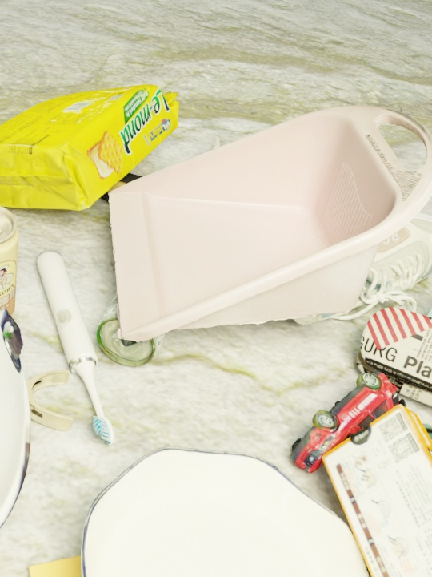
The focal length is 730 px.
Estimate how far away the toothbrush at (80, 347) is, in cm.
64.6
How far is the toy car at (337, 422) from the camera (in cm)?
60.9
